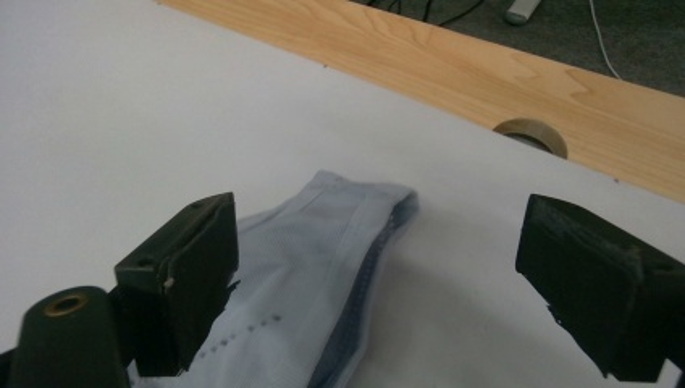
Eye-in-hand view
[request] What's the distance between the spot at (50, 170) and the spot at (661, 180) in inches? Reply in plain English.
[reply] 16.1 inches or so.
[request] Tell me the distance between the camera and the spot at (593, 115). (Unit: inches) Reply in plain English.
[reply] The camera is 9.4 inches from the spot at (593, 115).
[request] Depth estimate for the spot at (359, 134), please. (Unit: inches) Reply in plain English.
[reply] It's about 9.2 inches away.
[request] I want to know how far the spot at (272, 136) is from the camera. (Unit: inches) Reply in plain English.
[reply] It's roughly 9.5 inches from the lens.
